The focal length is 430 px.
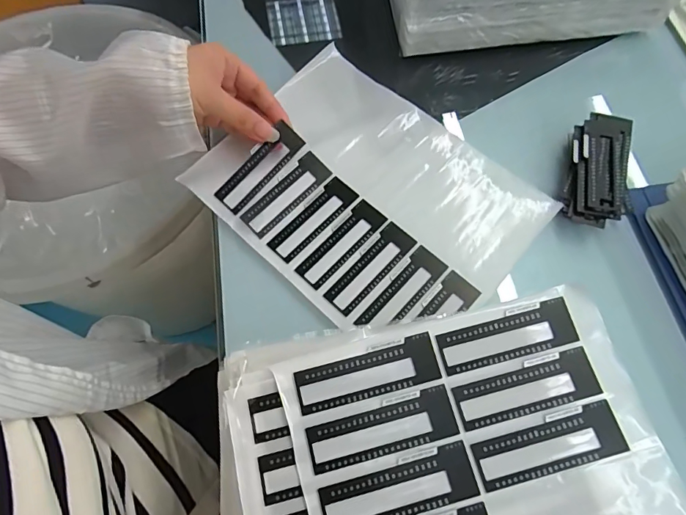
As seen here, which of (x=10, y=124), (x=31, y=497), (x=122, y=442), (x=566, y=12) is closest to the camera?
(x=31, y=497)

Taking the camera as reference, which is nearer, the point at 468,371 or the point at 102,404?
the point at 468,371

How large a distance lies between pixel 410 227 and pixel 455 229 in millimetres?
38

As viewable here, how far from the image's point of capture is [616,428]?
252 millimetres

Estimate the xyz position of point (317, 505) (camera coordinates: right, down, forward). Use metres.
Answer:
(-0.014, 0.137, 0.238)

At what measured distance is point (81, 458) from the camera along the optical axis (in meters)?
0.282

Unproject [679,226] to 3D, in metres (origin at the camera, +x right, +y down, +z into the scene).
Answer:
(0.269, -0.025, 0.344)

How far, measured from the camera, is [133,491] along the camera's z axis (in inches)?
13.78

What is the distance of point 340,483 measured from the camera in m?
0.243

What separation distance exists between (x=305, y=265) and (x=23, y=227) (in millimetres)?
589

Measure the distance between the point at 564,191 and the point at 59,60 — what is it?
40.8 centimetres

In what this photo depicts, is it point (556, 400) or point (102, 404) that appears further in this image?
point (102, 404)

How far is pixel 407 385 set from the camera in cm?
26.2

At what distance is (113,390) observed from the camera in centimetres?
34.1

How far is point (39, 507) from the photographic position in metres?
0.239

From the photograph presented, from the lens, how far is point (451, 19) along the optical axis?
1.310 feet

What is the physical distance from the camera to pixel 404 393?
10.23 inches

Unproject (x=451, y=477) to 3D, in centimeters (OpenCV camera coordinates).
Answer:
(6.1, 12.4, 24.4)

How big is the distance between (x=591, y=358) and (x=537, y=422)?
0.177 ft

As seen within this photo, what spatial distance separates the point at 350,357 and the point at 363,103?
0.811 ft

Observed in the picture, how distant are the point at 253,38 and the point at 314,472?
0.508 metres

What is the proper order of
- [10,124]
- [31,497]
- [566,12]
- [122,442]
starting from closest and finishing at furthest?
1. [31,497]
2. [10,124]
3. [122,442]
4. [566,12]
